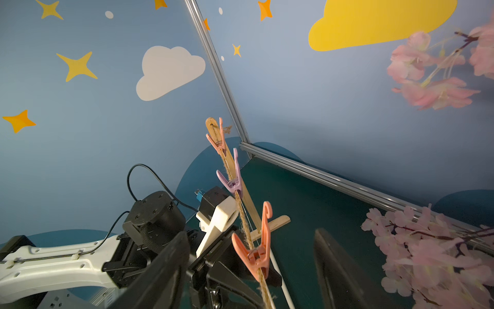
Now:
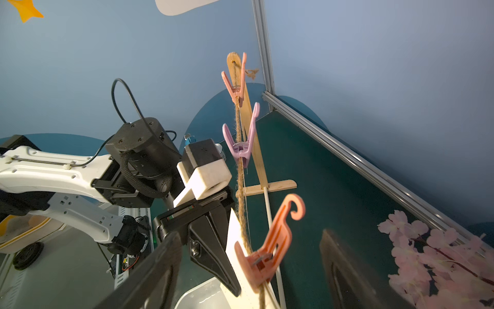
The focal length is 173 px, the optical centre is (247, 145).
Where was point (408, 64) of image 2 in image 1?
[337, 99]
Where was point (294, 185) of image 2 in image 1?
[287, 220]
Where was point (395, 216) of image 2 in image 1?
[371, 214]
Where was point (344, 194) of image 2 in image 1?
[332, 212]
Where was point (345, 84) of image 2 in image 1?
[302, 121]
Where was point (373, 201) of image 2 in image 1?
[357, 211]
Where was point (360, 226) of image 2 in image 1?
[354, 238]
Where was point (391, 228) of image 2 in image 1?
[371, 224]
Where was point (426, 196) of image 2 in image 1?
[394, 193]
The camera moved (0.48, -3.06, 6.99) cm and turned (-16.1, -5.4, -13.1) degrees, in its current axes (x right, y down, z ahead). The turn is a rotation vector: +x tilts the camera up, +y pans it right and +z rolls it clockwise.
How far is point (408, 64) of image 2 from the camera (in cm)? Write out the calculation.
In image 1: (337, 99)
Lens distortion: small, but non-square pixels can throw off triangulation
Estimated depth ≈ 36.7 cm
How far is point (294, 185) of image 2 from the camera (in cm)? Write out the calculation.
In image 1: (287, 220)
Lens distortion: small
With the camera's turn undone = (287, 220) rotated by (16.1, 5.4, 13.1) degrees = (289, 177)
Parallax in y = 177 - 185 = -8 px, too small to triangulate
Estimated depth ≈ 60.5 cm
